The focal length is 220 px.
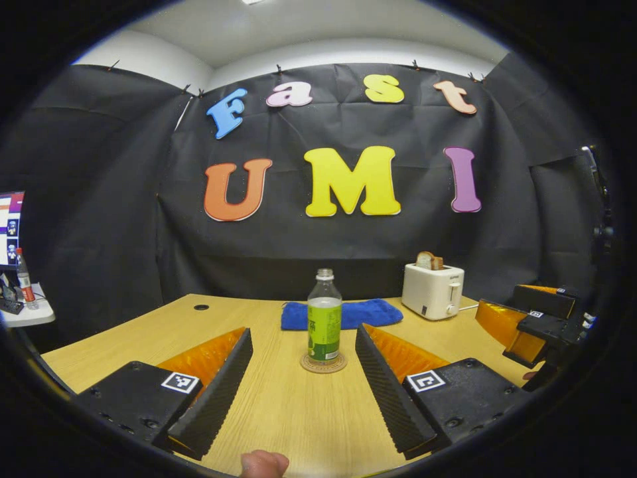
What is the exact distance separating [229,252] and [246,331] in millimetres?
659

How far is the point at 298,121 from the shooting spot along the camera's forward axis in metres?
0.772

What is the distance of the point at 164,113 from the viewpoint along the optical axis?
70.9 cm

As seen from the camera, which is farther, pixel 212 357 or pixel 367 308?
pixel 367 308

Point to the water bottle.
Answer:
(324, 330)

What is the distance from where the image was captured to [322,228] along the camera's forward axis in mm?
713

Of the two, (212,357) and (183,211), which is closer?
(212,357)

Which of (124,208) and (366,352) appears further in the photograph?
(124,208)

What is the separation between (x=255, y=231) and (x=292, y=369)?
548 mm

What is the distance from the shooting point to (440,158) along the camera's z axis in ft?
2.272

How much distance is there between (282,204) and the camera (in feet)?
2.428

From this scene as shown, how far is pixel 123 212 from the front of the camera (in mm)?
575

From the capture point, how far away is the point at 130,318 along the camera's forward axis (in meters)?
0.545

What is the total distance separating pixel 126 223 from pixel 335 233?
829mm

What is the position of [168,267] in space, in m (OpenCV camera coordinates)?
(-0.632, 0.137, 0.732)

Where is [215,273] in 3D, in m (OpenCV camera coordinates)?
(-0.393, 0.152, 0.738)

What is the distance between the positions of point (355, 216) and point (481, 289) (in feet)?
2.106

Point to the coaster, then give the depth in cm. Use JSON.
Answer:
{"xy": [323, 363], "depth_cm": 31.8}

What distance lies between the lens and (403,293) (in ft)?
2.132
